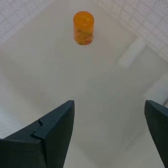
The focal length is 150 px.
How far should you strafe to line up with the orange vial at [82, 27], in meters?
left 0.040 meters
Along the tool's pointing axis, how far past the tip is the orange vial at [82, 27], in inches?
7.6 inches
